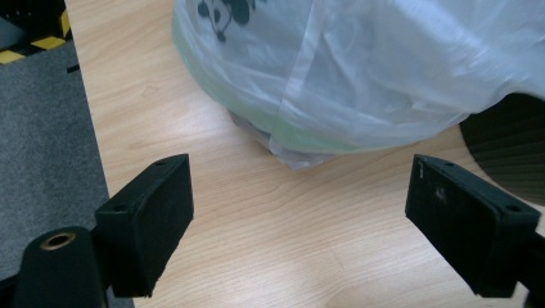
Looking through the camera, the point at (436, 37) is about 0.122 meters away.
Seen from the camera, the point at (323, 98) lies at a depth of 0.175 meters.
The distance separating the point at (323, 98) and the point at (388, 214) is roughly 0.176 meters.
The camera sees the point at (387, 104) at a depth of 0.164 meters.
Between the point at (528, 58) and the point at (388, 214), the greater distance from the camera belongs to the point at (388, 214).
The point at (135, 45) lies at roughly 0.340 meters from the camera.
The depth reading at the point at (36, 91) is 1.071 meters.
